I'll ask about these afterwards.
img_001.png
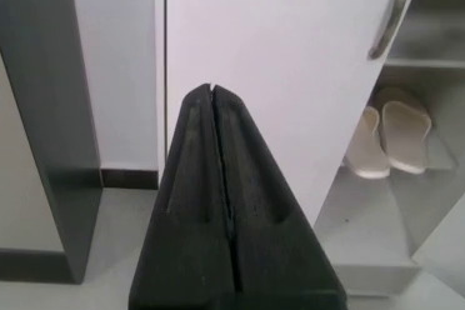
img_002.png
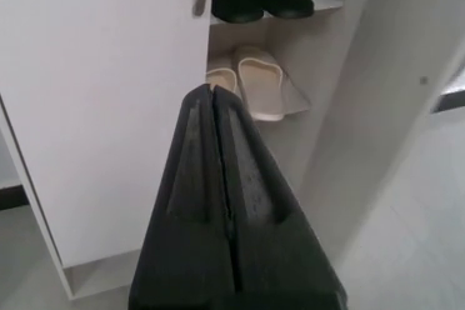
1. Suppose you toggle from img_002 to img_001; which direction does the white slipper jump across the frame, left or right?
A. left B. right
B
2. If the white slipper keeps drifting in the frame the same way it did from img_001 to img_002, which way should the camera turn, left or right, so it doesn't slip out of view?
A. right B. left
B
